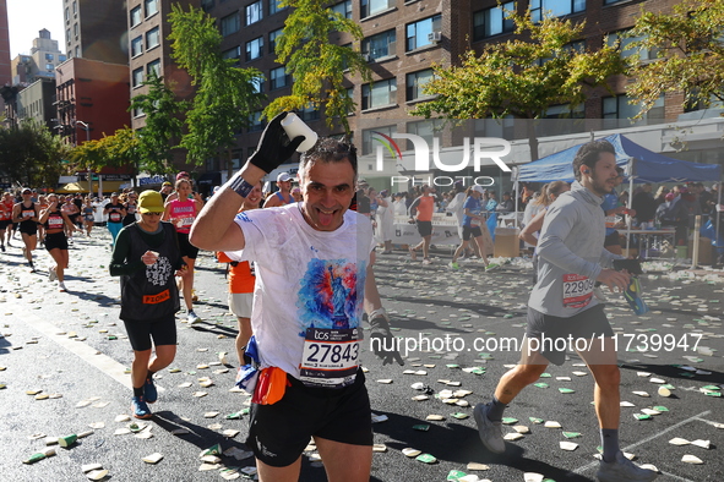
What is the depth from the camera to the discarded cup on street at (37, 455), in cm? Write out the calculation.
Opposite edges: (23, 463), (55, 449)
True span across the view ≈ 23.8 cm
Span in the image = √((55 - 23)² + (463 - 449)²) = 35 px
Focal length ≈ 580 px
Distance = focal length · true span / span in the image = 580 · 23.8 / 35 = 394.4 cm
